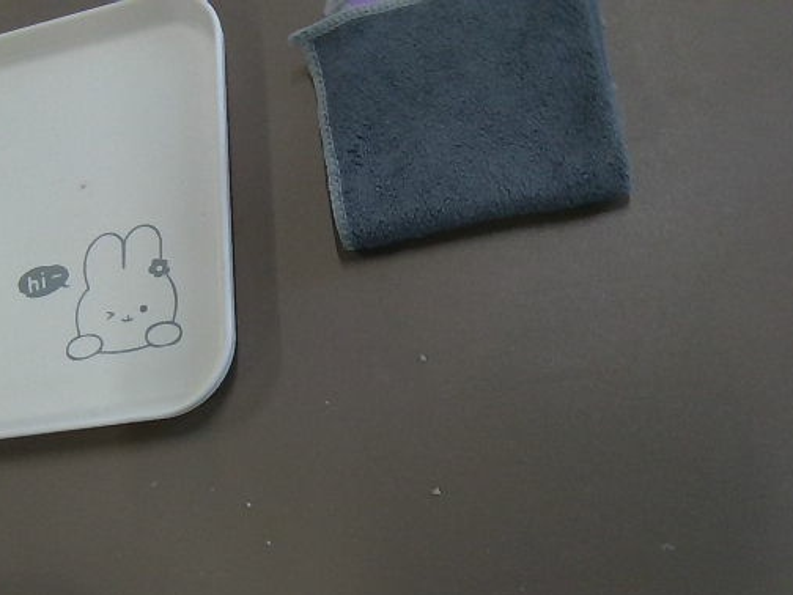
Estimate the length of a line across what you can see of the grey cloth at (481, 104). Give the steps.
Physical span ≈ 12.4 cm
Edge pixels: (322, 135), (611, 80)
Span in pixels = √((611 − 322)² + (135 − 80)²) = 294 px
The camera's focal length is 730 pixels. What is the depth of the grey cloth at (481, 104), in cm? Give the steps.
Depth = focal length × physical span / span in pixels = 730 × 12.4 / 294 = 30.8 cm
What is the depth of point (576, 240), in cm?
29.9
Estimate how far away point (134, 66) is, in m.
0.377
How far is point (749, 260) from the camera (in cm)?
28.0
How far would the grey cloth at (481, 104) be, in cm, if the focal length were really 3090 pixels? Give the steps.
Depth = focal length × physical span / span in pixels = 3090 × 12.4 / 294 = 130.3 cm
